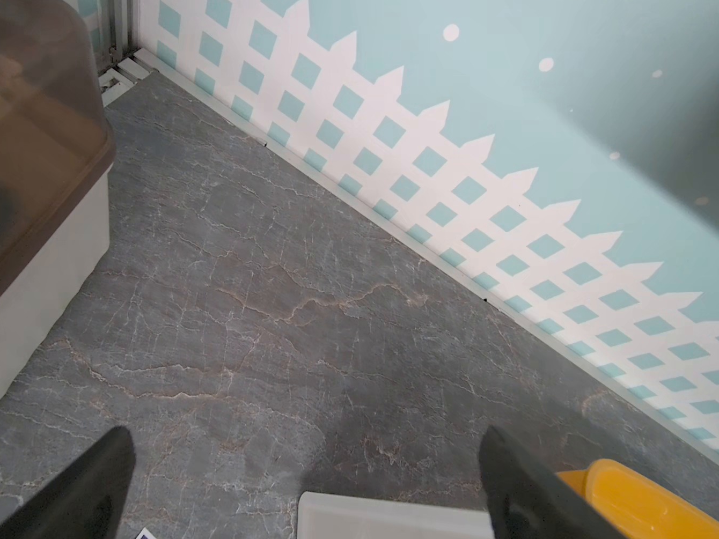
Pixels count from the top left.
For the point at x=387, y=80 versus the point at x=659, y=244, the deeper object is the point at x=659, y=244.
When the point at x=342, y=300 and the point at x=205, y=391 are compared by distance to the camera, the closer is the point at x=205, y=391.
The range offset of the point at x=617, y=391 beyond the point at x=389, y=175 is 0.162 m.
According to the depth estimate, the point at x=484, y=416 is 0.453 m from the camera.
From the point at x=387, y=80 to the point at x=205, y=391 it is 0.349 m.
